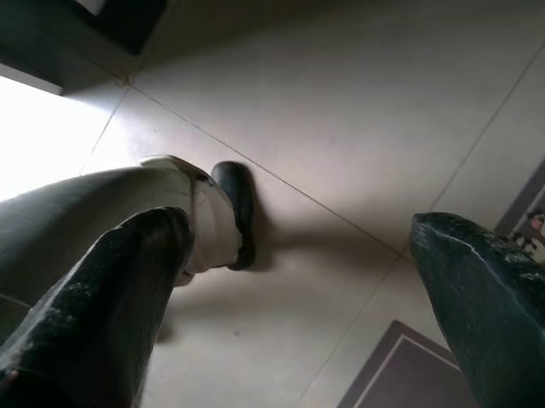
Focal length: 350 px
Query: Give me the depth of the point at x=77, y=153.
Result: About 64.1 centimeters.
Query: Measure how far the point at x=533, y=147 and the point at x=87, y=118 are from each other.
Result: About 79.7 centimeters.
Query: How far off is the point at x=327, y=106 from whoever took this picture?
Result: About 59.5 centimeters.
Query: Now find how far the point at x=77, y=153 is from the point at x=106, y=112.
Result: About 9.5 centimeters.
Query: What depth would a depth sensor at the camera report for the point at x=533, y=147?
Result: About 59.2 centimeters.
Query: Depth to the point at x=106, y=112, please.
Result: About 63.0 centimeters.
